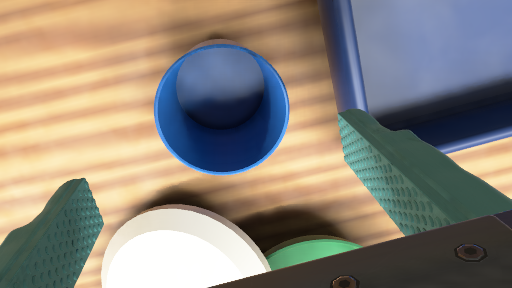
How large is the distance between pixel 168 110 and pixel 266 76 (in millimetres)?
62

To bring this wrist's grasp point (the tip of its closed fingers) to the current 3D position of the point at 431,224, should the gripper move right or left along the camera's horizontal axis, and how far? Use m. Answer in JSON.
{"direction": "right", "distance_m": 0.060}

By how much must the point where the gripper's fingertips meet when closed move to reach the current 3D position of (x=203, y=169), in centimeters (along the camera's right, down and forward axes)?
(-1.1, 0.2, 3.6)

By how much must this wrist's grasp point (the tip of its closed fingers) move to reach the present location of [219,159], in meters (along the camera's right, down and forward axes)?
(-0.004, -0.002, 0.052)

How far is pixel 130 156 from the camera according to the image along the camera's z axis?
0.289 metres

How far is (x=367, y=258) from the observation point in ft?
0.234

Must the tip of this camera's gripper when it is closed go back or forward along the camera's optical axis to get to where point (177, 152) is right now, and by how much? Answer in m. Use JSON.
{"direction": "forward", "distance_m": 0.034}

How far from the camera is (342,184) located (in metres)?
0.312

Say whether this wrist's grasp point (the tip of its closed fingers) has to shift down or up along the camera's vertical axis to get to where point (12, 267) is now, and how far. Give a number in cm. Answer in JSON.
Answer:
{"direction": "down", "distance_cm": 2.4}

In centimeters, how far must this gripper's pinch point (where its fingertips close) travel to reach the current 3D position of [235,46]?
6.0

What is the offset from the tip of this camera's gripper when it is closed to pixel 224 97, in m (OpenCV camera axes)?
(-0.004, -0.041, 0.088)

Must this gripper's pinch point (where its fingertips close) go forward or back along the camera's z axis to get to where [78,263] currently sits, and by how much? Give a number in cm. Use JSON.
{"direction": "back", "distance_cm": 3.2}

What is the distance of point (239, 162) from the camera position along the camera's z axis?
230 mm

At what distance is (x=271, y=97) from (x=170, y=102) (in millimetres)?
59

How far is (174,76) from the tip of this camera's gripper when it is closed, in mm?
88

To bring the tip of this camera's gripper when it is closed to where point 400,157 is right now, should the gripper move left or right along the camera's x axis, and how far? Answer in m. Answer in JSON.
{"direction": "right", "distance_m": 0.060}

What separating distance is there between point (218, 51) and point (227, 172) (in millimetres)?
84

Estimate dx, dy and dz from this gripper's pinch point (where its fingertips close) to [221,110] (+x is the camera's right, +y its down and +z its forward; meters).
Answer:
(-0.006, -0.033, 0.091)

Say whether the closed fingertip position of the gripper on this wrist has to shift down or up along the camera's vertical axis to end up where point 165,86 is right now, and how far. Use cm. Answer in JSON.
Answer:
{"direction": "up", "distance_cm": 4.1}

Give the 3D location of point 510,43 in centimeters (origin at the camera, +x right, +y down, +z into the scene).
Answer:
(17.1, -6.7, 28.2)
